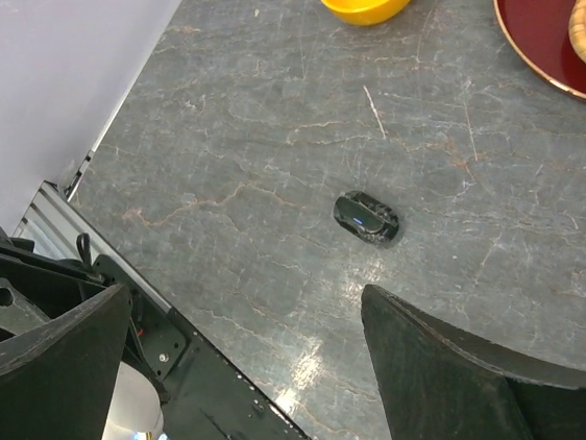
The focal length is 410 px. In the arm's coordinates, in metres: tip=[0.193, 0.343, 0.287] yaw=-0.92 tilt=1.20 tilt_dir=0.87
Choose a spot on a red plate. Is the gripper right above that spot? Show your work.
Red plate: pixel (534, 14)
Going straight down, the gripper lands at: (389, 327)
Error right in the picture ≈ 0.158 m
Error up in the picture ≈ 0.273 m
Picture right, in the arm's axes = (cos(yaw), sin(yaw)) = (cos(-0.92), sin(-0.92)) = (0.606, -0.796)
Picture up, in the arm's axes = (-sin(yaw), cos(yaw)) = (0.796, 0.606)
Move = error right × picture right + error up × picture up = 0.158 × (0.606, -0.796) + 0.273 × (0.796, 0.606) = (0.313, 0.040) m
Goal = tip + move = (0.193, 0.343) + (0.313, 0.040) = (0.506, 0.383) m
Length of the move = √(0.313² + 0.040²) = 0.316 m
Lined up (within 0.02 m)? 0.316 ≥ 0.02, so no
